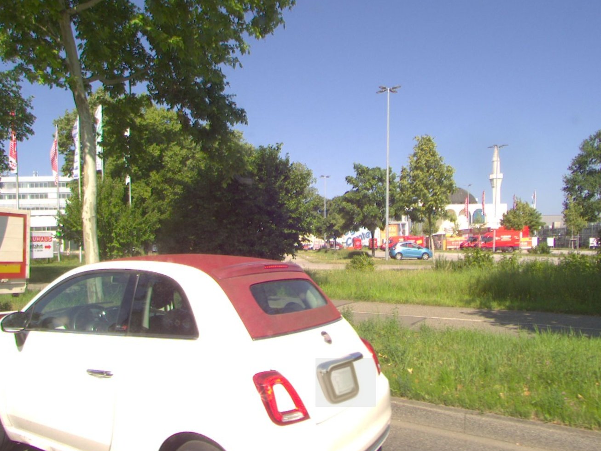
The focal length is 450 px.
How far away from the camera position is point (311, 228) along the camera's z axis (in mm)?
17131

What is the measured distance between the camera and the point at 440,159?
2151 centimetres

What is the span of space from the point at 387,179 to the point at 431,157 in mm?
16123

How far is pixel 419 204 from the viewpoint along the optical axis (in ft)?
71.2

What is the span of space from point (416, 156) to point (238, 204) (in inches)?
394

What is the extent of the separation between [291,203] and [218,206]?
2883 millimetres

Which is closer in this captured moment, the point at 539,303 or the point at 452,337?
the point at 452,337

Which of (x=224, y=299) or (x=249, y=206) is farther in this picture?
(x=249, y=206)

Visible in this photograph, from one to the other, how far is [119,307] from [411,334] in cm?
595

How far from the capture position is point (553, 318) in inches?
384

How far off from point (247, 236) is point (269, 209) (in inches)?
50.3

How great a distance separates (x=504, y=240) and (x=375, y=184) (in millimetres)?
31574

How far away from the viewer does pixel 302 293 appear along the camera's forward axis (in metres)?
3.01

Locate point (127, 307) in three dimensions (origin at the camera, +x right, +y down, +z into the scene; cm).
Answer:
(-115, 52, 294)

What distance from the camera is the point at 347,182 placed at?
3871 centimetres

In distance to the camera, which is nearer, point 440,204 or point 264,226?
point 264,226

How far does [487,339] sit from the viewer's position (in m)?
6.40

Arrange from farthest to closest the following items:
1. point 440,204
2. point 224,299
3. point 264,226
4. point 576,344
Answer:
point 440,204 → point 264,226 → point 576,344 → point 224,299

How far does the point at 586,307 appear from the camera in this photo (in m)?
10.6

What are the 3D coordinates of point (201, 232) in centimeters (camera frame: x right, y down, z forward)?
(-368, 24, 1669)

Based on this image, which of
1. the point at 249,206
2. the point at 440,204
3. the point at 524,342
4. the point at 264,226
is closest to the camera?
the point at 524,342

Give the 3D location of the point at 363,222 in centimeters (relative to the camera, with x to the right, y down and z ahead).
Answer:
(514, -18, 3726)

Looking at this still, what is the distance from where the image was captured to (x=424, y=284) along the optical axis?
13.5 m
